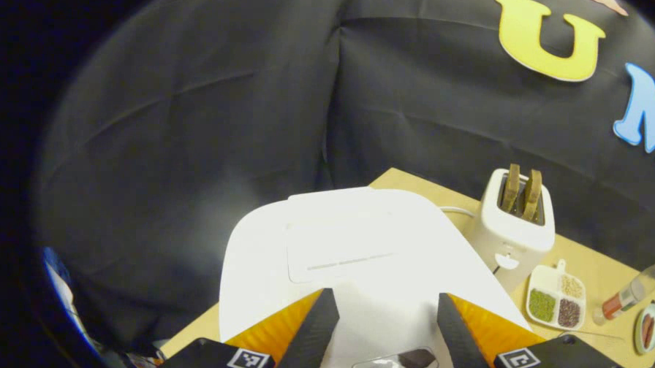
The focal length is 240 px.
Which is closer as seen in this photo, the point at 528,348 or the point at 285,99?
the point at 528,348

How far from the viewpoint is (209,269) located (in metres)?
0.651

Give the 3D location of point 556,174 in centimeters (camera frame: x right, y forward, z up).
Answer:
(56.6, 37.5, 4.5)

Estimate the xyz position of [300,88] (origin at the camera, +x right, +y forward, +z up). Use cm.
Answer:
(-8.5, 57.9, 28.8)

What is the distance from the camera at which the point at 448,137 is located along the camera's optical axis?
21.70 inches

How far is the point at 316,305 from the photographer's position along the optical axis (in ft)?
0.410

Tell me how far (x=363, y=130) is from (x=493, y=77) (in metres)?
0.431

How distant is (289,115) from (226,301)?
0.547 meters

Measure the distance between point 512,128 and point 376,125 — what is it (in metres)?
0.393

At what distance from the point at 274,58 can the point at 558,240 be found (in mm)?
901

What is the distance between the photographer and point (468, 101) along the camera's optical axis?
0.467 meters

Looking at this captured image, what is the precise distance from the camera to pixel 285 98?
1.881 feet

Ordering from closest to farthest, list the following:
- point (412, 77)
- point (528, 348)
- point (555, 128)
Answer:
point (528, 348) < point (555, 128) < point (412, 77)

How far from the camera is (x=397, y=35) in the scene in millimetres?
493

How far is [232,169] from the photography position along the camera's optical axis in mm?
585

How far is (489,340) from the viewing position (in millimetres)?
62

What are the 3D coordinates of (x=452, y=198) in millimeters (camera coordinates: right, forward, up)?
(326, 545, -39)

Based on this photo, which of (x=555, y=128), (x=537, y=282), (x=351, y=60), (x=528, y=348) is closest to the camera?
(x=528, y=348)

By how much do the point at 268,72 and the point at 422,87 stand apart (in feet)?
1.295

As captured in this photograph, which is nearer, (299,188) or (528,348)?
(528,348)

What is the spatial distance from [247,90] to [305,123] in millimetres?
202

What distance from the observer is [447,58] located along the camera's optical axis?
0.447m

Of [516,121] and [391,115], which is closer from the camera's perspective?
[516,121]
